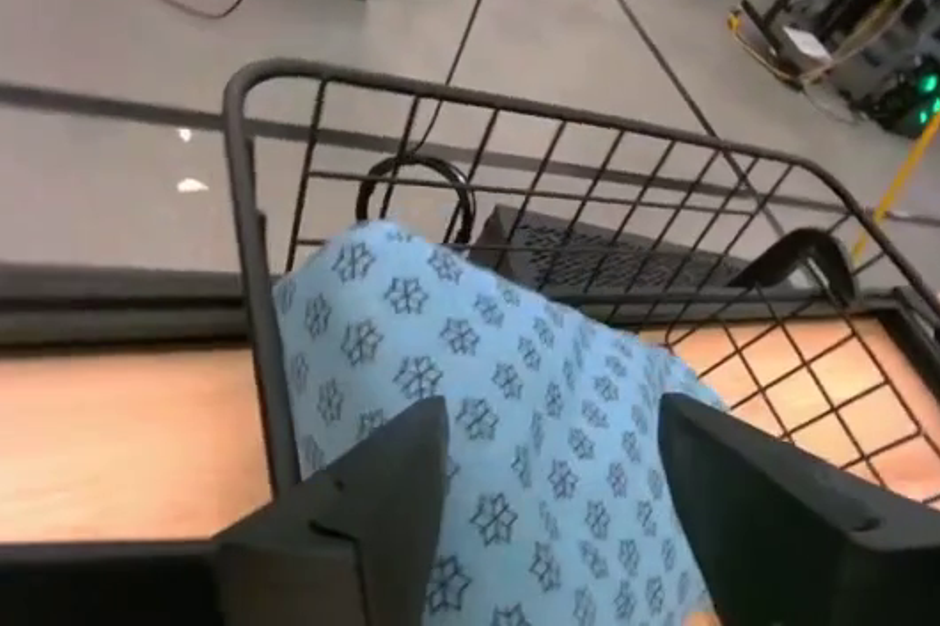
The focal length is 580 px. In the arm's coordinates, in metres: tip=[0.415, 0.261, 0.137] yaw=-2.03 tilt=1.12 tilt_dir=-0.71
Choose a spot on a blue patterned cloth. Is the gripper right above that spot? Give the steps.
Blue patterned cloth: pixel (408, 327)
Spot straight below the gripper: (461, 495)
Offset right in the picture ≈ -0.023 m
Offset up in the picture ≈ 0.032 m
Picture right, in the arm's axes = (cos(yaw), sin(yaw)) = (cos(-2.03), sin(-2.03)) = (-0.443, -0.896)
Picture up, in the arm's axes = (-sin(yaw), cos(yaw)) = (0.896, -0.443)
Move = offset right × picture right + offset up × picture up = -0.023 × (-0.443, -0.896) + 0.032 × (0.896, -0.443) = (0.039, 0.006) m
Target = tip + move = (0.415, 0.261) + (0.039, 0.006) = (0.454, 0.267) m
Length of the move = √(0.039² + 0.006²) = 0.039 m
Lined up (within 0.02 m)? 0.039 ≥ 0.02, so no
